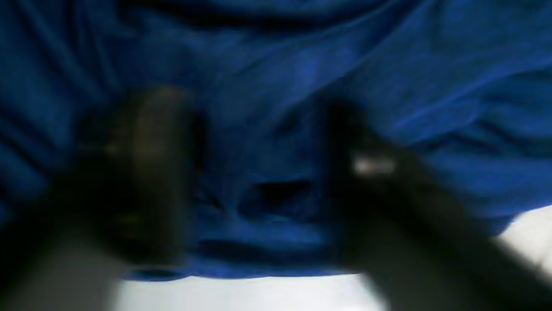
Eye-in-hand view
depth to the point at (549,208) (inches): 7.1
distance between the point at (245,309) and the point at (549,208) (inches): 5.3
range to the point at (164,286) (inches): 6.5
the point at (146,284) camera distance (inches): 6.5
